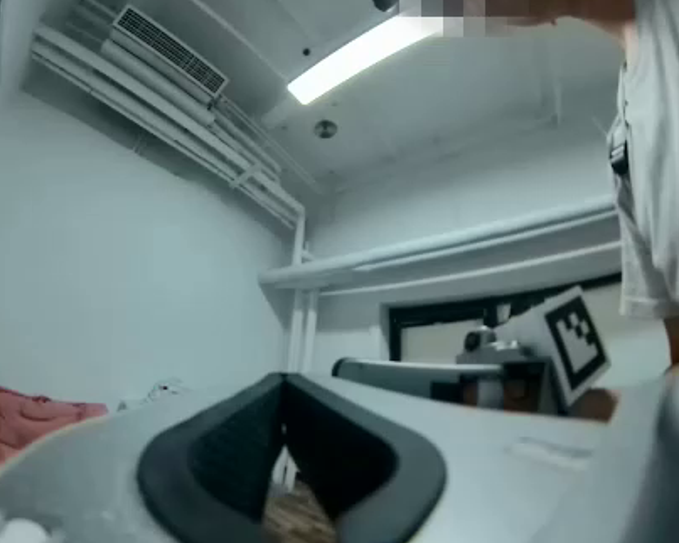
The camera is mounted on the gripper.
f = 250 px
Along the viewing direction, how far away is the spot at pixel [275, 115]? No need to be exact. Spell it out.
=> seven feet
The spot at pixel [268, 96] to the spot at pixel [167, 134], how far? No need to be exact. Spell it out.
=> three feet
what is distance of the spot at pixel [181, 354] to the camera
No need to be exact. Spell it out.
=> six feet
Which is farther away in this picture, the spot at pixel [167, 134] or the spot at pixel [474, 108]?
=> the spot at pixel [474, 108]
